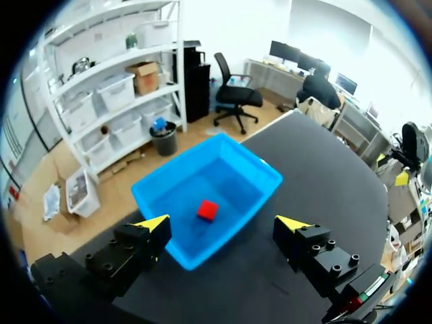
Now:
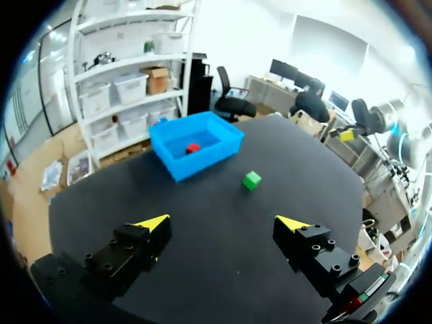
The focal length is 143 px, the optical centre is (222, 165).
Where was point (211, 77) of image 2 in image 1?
[208, 66]
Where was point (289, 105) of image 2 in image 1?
[296, 90]
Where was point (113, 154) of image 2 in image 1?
[110, 166]
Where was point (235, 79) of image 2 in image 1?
[233, 65]
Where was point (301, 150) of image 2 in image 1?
[333, 166]
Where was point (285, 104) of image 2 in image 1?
[291, 88]
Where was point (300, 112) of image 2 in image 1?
[311, 99]
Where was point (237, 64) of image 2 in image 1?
[235, 48]
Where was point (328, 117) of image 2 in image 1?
[339, 102]
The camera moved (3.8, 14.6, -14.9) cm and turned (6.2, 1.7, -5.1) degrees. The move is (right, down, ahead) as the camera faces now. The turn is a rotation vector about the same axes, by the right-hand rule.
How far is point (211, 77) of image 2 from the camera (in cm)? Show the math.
Match in image 1: (208, 66)
Lens distortion: too large to triangulate
Estimated depth: about 153.6 cm
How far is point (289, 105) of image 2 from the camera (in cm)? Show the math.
Match in image 1: (296, 90)
Lens distortion: too large to triangulate
Estimated depth: about 268.1 cm
